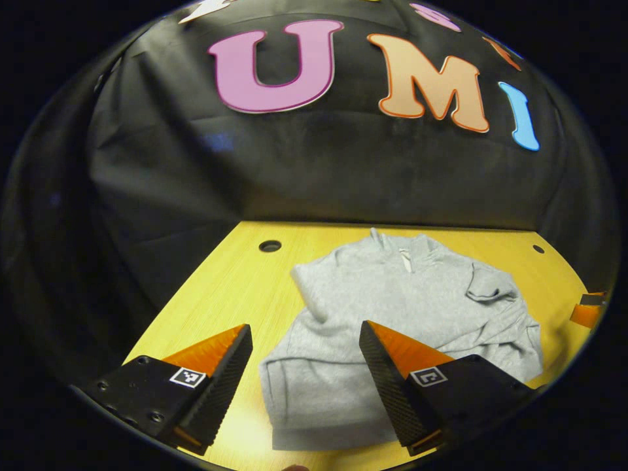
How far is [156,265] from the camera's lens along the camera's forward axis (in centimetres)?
52.6

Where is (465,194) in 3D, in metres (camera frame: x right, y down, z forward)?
(0.421, -0.130, 0.461)

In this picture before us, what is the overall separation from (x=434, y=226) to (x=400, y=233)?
0.13 metres

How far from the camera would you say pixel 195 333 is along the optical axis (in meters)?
0.25

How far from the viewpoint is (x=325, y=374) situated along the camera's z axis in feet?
0.64

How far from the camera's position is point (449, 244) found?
450 mm

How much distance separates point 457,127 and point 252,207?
0.59 m

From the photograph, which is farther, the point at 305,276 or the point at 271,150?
the point at 271,150

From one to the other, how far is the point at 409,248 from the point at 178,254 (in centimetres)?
62.5

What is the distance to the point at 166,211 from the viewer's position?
18.42 inches

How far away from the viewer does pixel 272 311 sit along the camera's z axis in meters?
0.30

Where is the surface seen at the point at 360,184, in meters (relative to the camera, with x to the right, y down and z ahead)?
(0.115, -0.141, 0.492)

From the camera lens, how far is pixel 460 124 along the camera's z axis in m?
0.36

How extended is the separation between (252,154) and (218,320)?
1.316 ft

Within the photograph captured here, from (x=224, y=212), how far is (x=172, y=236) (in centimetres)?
18.1

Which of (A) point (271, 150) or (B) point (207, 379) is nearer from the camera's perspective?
(B) point (207, 379)

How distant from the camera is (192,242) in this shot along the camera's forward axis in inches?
21.15

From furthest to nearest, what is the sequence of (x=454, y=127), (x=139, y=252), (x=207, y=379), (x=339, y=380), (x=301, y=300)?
(x=139, y=252) > (x=454, y=127) > (x=301, y=300) > (x=339, y=380) > (x=207, y=379)

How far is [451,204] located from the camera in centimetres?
48.7

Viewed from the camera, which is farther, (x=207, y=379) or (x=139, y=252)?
(x=139, y=252)

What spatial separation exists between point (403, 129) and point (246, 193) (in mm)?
430

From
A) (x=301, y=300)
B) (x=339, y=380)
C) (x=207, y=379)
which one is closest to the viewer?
(x=207, y=379)

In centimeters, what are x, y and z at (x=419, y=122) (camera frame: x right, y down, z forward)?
(25.4, -30.6, 38.3)
